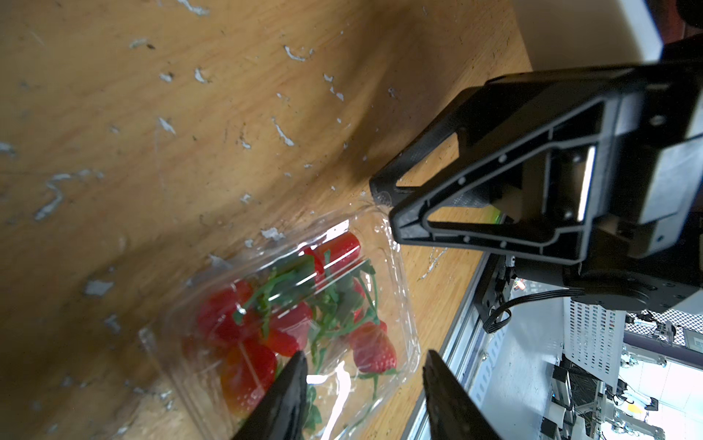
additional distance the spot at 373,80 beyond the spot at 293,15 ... 4cm
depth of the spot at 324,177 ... 14cm
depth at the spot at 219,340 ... 10cm
